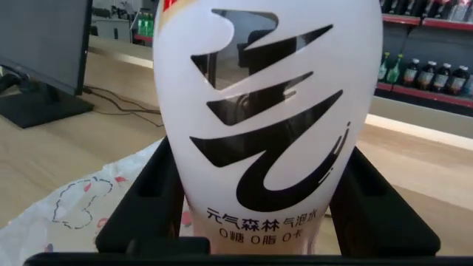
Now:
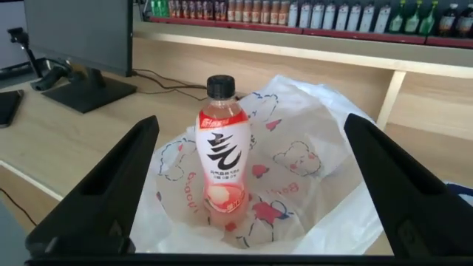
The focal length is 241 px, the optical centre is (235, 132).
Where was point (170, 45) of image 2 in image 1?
[135, 68]
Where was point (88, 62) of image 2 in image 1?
[35, 73]
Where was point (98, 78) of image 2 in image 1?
[52, 92]
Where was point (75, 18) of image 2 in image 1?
[30, 26]
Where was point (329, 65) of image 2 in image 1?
hidden
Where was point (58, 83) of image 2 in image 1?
[7, 91]
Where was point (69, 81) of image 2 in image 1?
[20, 91]
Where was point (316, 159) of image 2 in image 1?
hidden
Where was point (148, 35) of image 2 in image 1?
[109, 53]
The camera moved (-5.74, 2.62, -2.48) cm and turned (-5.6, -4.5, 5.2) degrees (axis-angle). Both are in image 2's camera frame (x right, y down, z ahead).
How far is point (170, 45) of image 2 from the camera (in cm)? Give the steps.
In image 1: (135, 68)
Lens distortion: small
With the camera's turn undone = (135, 68) rotated by (5.6, 4.5, -5.2) degrees = (148, 53)
Disparity in x = 148 - 170 = -22 px
Pixels from centre = 148 - 235 = -87 px
Depth = (focal length · move right - pixels from centre · move ahead) / disparity = (241 · (-5.74) - (-87) · (-2.48)) / (-22) = (-1383.34 - 215.76) / (-22) = -1599.1 / (-22) = 72.7 cm
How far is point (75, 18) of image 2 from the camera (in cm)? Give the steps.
In image 1: (30, 26)
Lens distortion: small
With the camera's turn undone = (30, 26) rotated by (5.6, 4.5, -5.2) degrees = (43, 23)
Disparity in x = 43 - 75 = -32 px
Pixels from centre = 43 - 235 = -192 px
Depth = (focal length · move right - pixels from centre · move ahead) / disparity = (241 · (-5.74) - (-192) · (-2.48)) / (-32) = (-1383.34 - 476.16) / (-32) = -1859.5 / (-32) = 58.1 cm
